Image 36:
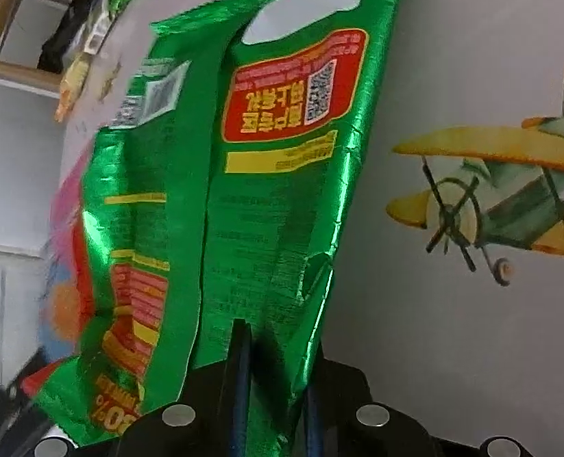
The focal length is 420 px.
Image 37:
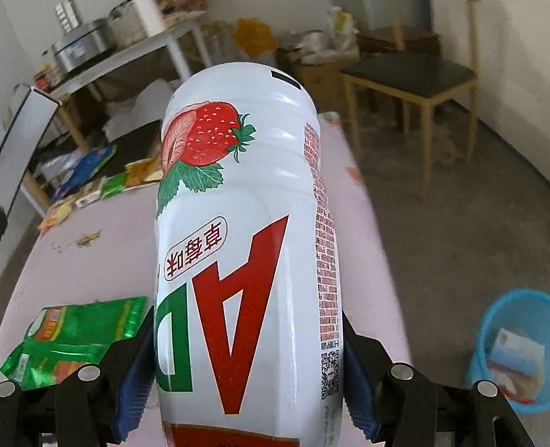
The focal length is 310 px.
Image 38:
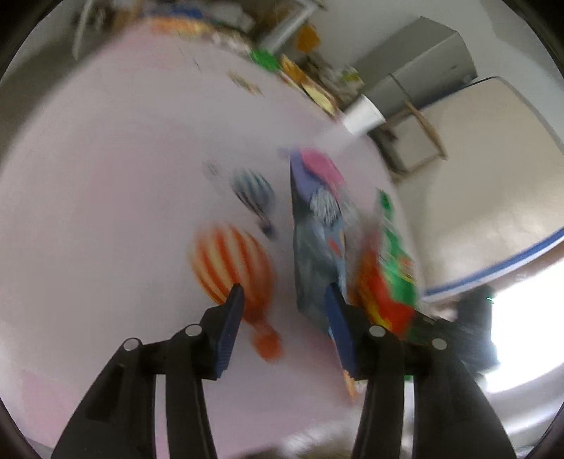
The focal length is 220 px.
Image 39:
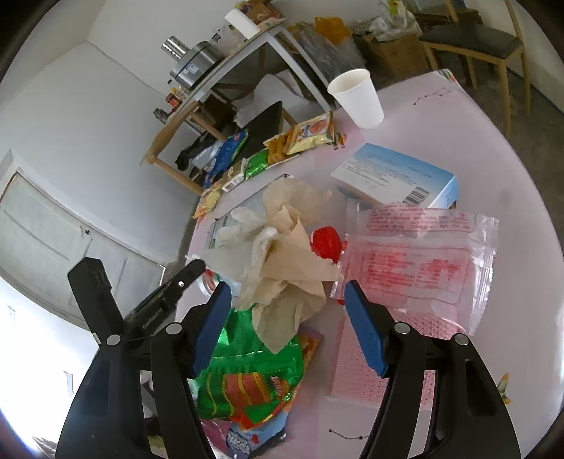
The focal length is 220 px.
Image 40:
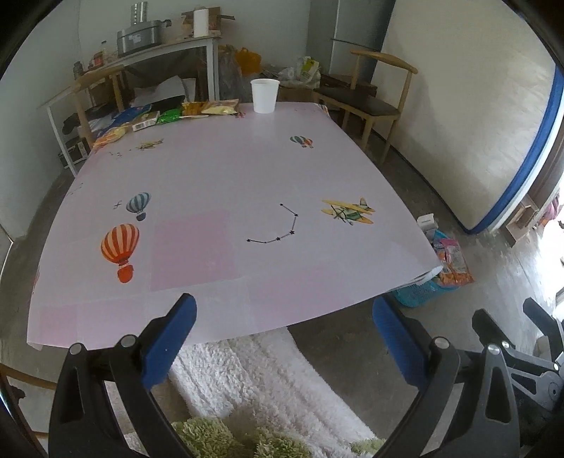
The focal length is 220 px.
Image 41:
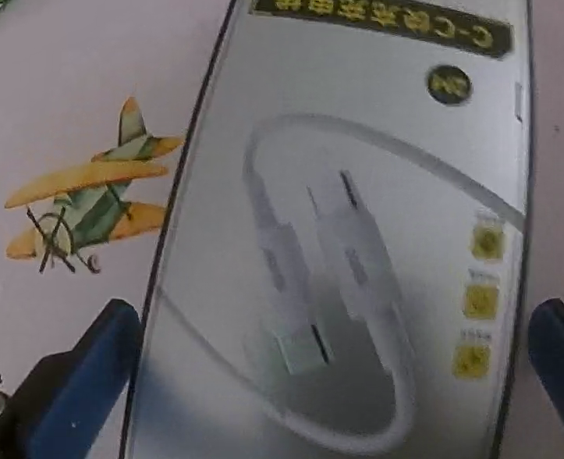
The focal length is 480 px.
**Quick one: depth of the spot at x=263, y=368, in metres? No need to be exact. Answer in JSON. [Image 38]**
{"value_m": 0.12}

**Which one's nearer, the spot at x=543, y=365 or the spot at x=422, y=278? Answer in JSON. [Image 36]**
{"value": "spot at x=543, y=365"}

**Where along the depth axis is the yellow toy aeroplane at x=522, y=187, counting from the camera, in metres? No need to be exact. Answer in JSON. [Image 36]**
{"value_m": 0.08}

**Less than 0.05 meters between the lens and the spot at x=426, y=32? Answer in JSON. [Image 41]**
{"value": false}

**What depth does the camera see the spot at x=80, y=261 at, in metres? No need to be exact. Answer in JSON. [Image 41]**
{"value_m": 0.14}

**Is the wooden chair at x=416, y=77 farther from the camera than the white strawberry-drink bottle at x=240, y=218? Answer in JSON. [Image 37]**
{"value": true}

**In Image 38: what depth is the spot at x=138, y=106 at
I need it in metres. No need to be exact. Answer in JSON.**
{"value_m": 0.13}

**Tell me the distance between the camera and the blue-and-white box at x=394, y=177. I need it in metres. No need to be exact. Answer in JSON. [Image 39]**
{"value_m": 0.19}

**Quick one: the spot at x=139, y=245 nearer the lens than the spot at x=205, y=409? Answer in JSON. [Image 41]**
{"value": false}

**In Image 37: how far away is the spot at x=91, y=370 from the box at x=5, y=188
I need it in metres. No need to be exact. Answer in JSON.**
{"value_m": 0.18}

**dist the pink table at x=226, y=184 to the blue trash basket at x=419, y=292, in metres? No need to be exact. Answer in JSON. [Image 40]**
{"value_m": 0.67}

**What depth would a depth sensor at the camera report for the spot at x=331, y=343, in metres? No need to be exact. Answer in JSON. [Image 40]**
{"value_m": 0.60}

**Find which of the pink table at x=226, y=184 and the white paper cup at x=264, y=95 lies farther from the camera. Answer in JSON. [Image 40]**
{"value": "white paper cup"}

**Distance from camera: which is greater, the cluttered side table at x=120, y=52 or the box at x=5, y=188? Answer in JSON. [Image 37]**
{"value": "cluttered side table"}

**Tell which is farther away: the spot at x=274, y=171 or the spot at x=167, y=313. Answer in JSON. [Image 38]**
{"value": "spot at x=274, y=171"}

